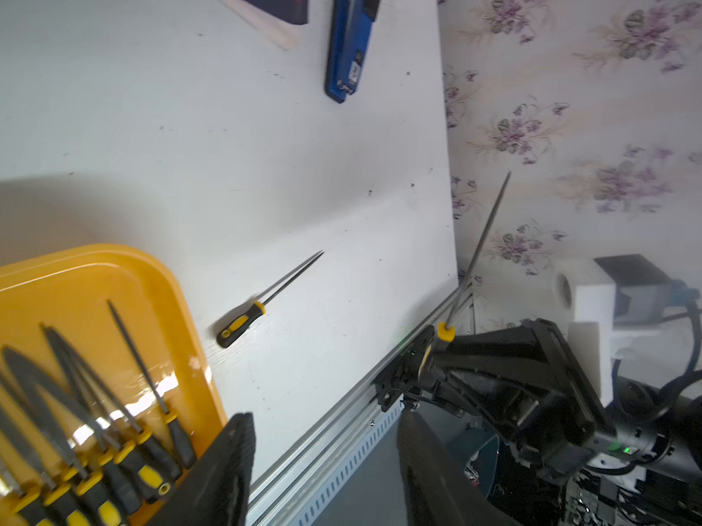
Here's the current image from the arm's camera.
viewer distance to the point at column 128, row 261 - 23.1cm
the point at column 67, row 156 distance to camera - 21.3cm
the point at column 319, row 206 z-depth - 40.6cm
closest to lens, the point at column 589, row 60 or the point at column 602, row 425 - the point at column 602, row 425
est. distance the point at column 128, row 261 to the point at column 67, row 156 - 8.8cm
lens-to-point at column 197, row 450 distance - 29.0cm
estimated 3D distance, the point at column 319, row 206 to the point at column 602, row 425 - 33.5cm
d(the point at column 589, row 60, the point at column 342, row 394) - 68.4cm
